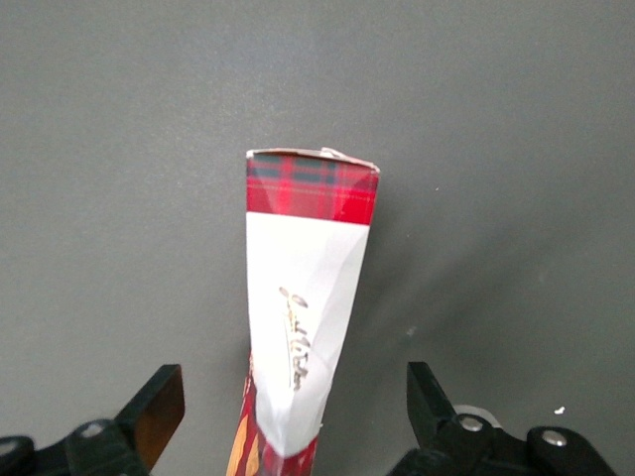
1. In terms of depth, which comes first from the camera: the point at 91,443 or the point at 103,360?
the point at 91,443
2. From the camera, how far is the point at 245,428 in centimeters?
~19.1 cm
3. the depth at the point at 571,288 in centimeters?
~22.7 cm
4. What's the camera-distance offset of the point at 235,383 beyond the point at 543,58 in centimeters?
~3.2 cm
